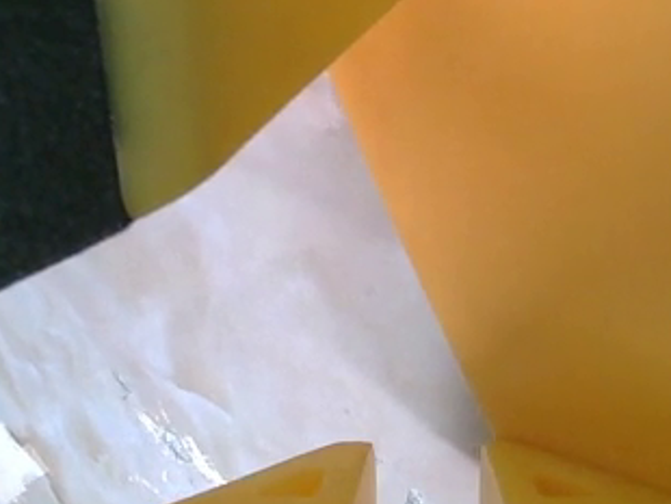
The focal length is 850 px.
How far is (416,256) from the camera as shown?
0.10 m

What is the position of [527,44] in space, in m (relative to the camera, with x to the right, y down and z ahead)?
(0.018, -0.020, 0.078)

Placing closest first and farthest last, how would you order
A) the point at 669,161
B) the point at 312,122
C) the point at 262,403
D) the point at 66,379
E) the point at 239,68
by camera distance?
the point at 239,68, the point at 669,161, the point at 312,122, the point at 262,403, the point at 66,379

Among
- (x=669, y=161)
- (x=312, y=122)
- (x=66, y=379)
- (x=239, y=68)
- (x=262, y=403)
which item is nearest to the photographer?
(x=239, y=68)

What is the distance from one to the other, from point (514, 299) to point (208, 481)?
0.08 metres

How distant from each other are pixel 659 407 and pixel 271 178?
0.06 metres

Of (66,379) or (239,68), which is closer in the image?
(239,68)

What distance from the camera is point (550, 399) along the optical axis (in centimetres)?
9.0

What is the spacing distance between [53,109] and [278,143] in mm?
67

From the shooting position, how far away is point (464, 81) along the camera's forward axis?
3.32 inches

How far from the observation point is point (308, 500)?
0.08m

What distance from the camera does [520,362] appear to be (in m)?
0.09

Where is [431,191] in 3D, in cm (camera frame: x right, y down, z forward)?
(1.1, -0.7, 9.2)

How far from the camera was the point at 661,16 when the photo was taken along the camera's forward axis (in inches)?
2.67

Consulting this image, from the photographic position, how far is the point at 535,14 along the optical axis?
76 mm

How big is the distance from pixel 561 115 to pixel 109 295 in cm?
9.8

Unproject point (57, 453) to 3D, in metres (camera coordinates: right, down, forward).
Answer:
(-0.058, 0.042, 0.191)

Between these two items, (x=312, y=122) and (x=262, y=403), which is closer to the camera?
(x=312, y=122)

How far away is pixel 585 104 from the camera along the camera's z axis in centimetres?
7.6

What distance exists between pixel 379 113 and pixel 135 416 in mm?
89

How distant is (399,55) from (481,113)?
0.01m

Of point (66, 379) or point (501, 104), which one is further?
point (66, 379)

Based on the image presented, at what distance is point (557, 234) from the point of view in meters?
0.08
